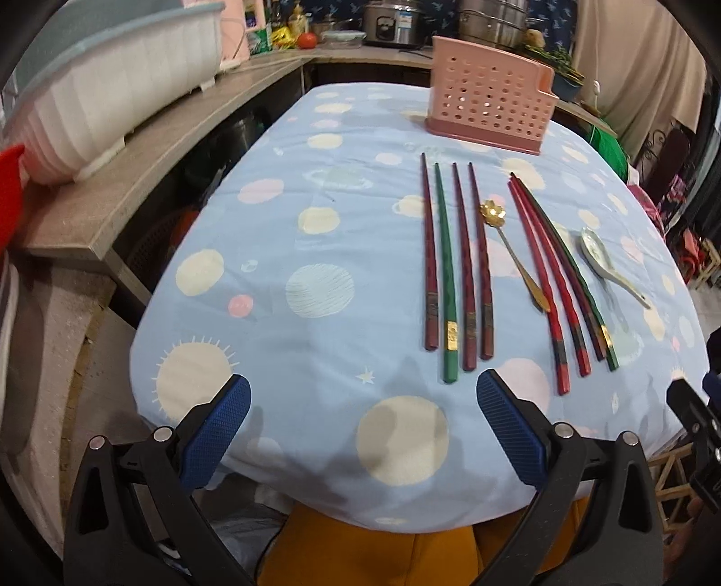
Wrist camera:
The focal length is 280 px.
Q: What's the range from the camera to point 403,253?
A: approx. 207 millimetres
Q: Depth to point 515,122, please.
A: approx. 289 millimetres
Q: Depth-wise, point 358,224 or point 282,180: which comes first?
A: point 358,224
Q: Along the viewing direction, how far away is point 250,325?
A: approx. 173 millimetres
